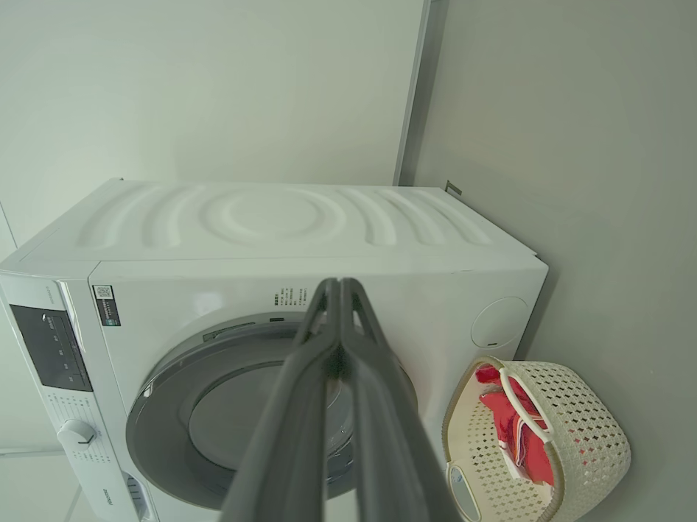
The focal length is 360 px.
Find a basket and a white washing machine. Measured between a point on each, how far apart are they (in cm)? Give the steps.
Basket: pixel (583, 439), depth ~ 42.3 cm
White washing machine: pixel (158, 287), depth ~ 48.6 cm
Difference in the image plane ~ 56.3 cm
Depth difference = 48.6 - 42.3 = 6.3 cm
Straight-line distance = sqrt(difference in the image plane**2 + depth difference**2) = sqrt(56.3**2 + 6.3**2) = 56.7 cm
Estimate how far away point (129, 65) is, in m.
0.81
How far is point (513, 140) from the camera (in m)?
0.68
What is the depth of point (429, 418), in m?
0.64
